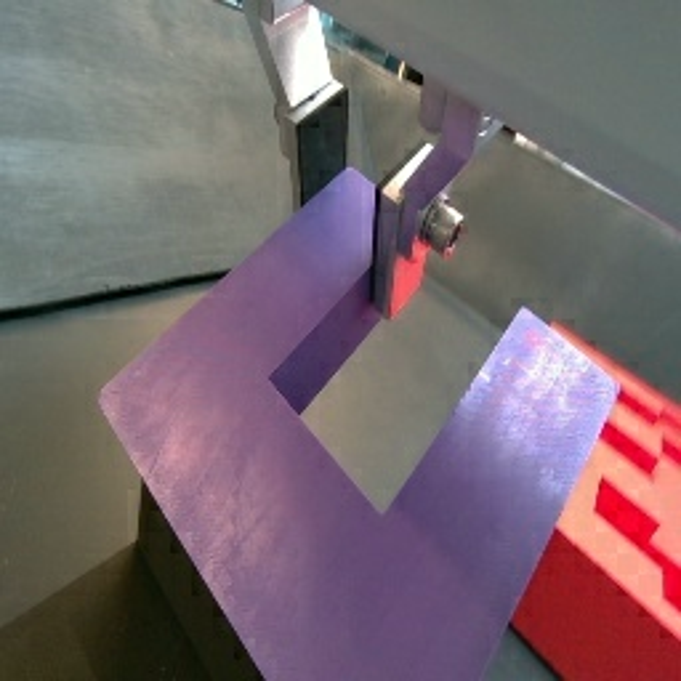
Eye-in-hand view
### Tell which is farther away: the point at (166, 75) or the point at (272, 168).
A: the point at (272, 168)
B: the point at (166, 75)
A: the point at (272, 168)

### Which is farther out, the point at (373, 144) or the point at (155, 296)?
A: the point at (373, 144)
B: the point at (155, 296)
A: the point at (373, 144)

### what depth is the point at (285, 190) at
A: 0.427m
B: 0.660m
A: 0.427m

